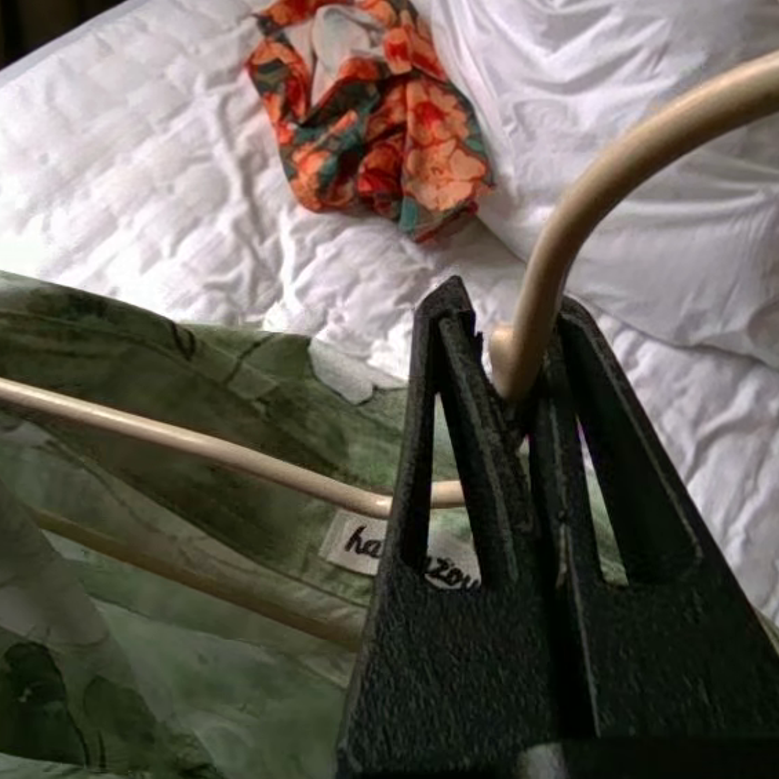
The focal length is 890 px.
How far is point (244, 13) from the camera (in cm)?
123.8
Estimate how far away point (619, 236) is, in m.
1.033
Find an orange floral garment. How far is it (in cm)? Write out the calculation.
Pixel: (378, 146)
Endpoints: (281, 154), (440, 63)
Size in the image = √((440 − 281)² + (154 − 63)²) = 183 px
Actual size ≈ 22.9 cm
Distance = focal length × actual size / size in the image = 890 × 22.9 / 183 = 111.4 cm
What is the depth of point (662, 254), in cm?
102.6
